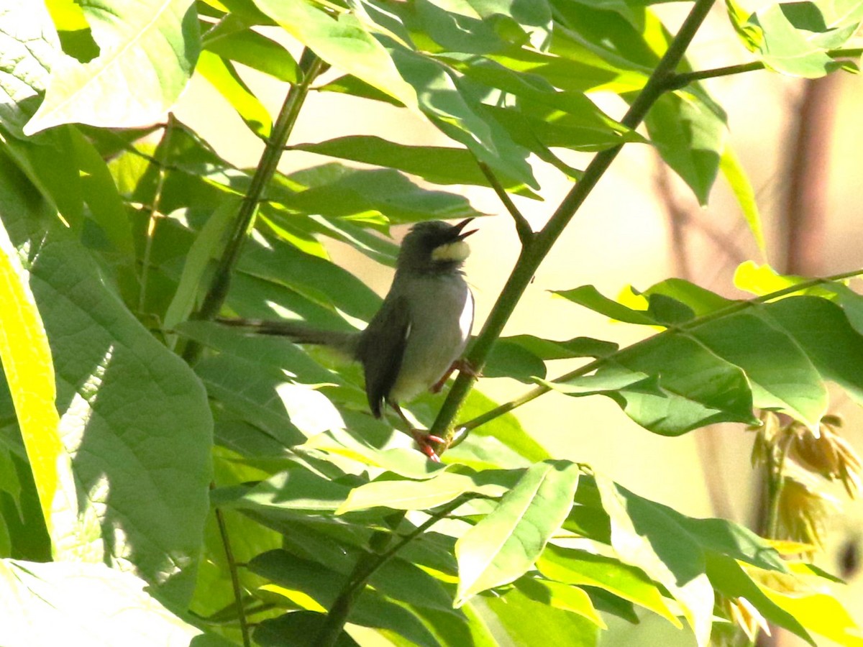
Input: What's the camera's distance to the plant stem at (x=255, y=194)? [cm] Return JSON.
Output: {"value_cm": 63.8}
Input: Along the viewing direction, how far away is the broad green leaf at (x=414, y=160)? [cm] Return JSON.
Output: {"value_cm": 61.4}
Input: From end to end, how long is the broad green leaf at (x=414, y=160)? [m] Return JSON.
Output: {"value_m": 0.099}
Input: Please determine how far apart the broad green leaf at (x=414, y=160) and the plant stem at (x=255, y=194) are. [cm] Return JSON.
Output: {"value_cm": 7.1}
